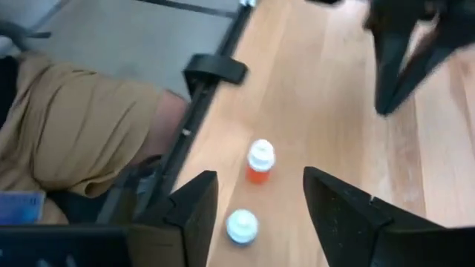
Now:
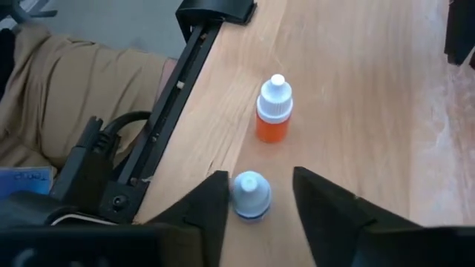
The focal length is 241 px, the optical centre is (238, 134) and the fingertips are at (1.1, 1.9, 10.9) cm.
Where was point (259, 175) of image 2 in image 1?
[248, 212]
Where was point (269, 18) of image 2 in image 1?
[257, 81]
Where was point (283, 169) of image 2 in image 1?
[268, 208]
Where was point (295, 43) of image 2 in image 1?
[278, 104]
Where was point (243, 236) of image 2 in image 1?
[235, 258]
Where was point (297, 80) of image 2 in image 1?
[278, 135]
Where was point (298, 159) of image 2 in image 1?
[279, 200]
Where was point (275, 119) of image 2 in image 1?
[261, 169]
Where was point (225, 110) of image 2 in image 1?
[222, 157]
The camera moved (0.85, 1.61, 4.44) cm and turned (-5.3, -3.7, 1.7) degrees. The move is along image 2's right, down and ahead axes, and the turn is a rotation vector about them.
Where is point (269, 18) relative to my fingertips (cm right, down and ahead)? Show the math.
Match in image 1: (257, 81)
Lens distortion: small
With the camera's turn undone = (257, 81) rotated by (5.3, 3.7, -1.7) degrees = (271, 56)
Parallax in y = 56 - 18 = 38 px
Pixels from centre = 56 - 134 = -78 px
Depth = (focal length × move down - pixels from centre × move ahead) / parallax = (241 × 1.61 - (-78) × 4.44) / 38 = (388.01 - (-346.32)) / 38 = 734.33 / 38 = 19.3 cm
Right of the camera = (x - centre x) × depth / focal length = (269 - 238) × 19.3 / 241 = 2.5 cm
Down from the camera = (y - centre y) × depth / focal length = (18 - 134) × 19.3 / 241 = -9.3 cm
Offset = (right, down, depth) - fingertips = (2.5, -9.3, 19.3) - (1.1, 1.9, 10.9) = (1.4, -11.2, 8.4) cm
Would the fingertips close on that exact spot? no
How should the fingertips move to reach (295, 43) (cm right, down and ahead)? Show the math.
Match in image 1: (278, 104)
Lens distortion: small
With the camera's turn undone = (278, 104) rotated by (5.3, 3.7, -1.7) degrees = (294, 79)
Parallax in y = 79 - 43 = 36 px
Pixels from centre = 79 - 134 = -55 px
Depth = (focal length × move down - pixels from centre × move ahead) / parallax = (241 × 1.61 - (-55) × 4.44) / 36 = (388.01 - (-244.2)) / 36 = 632.21 / 36 = 17.6 cm
Right of the camera = (x - centre x) × depth / focal length = (295 - 238) × 17.6 / 241 = 4.2 cm
Down from the camera = (y - centre y) × depth / focal length = (43 - 134) × 17.6 / 241 = -6.6 cm
Offset = (right, down, depth) - fingertips = (4.2, -6.6, 17.6) - (1.1, 1.9, 10.9) = (3.1, -8.5, 6.7) cm
Would the fingertips close on that exact spot? no
